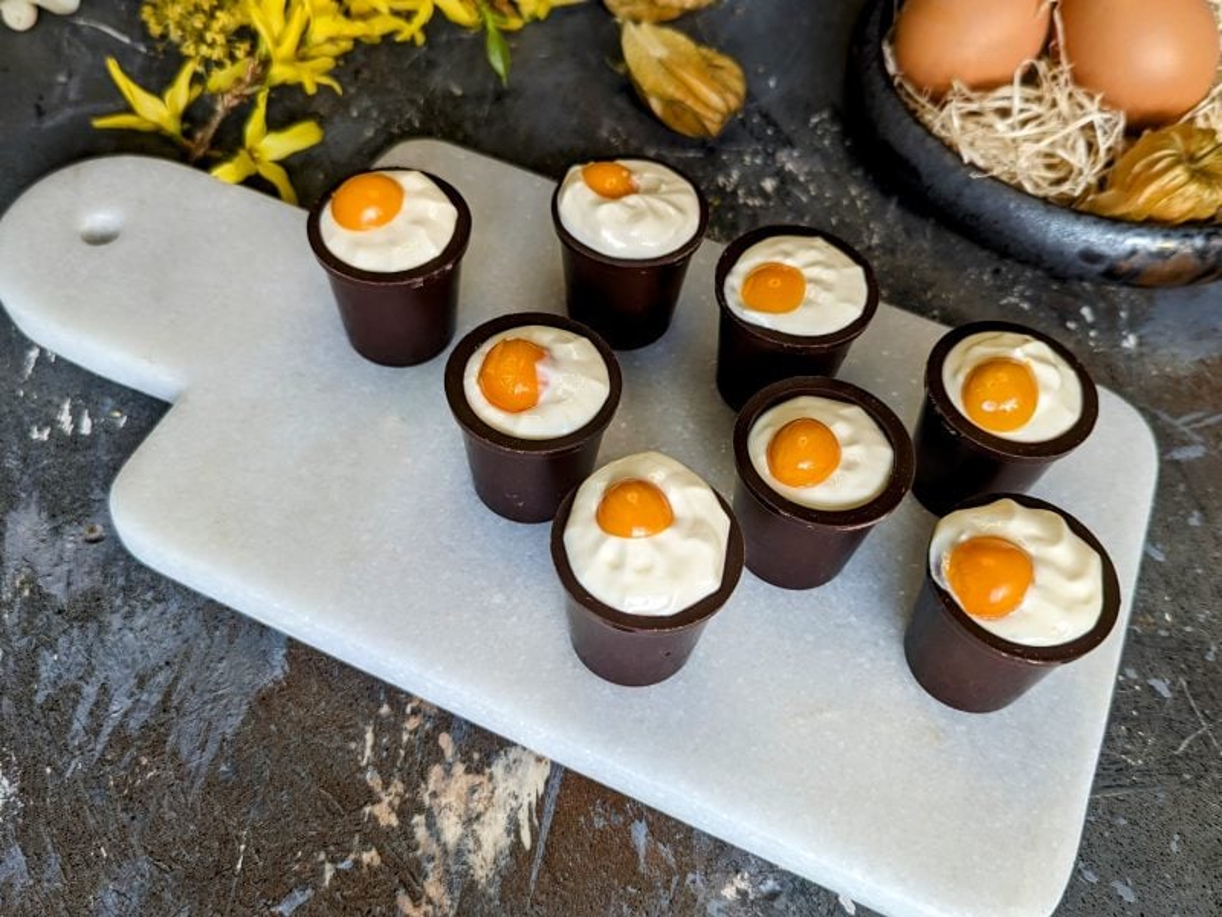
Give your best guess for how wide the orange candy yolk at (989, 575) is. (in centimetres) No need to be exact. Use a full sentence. The width of the orange candy yolk at (989, 575) is 2 cm.
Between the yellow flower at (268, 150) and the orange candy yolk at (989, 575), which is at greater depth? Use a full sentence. Ranking the yellow flower at (268, 150) and the orange candy yolk at (989, 575) by depth, the farther comes out as the yellow flower.
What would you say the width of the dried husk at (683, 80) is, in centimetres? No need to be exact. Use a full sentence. The estimated width of the dried husk at (683, 80) is 3 cm.
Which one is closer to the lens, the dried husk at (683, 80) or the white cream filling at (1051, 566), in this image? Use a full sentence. Of the dried husk at (683, 80) and the white cream filling at (1051, 566), nearest the camera position is the white cream filling.
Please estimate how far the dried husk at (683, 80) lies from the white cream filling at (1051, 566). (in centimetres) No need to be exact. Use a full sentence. The dried husk at (683, 80) and the white cream filling at (1051, 566) sit about 22 cm from each other.
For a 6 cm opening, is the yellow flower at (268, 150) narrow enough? yes
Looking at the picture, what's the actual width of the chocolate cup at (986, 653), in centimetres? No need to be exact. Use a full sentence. Edge to edge, the chocolate cup at (986, 653) spans 5 cm.
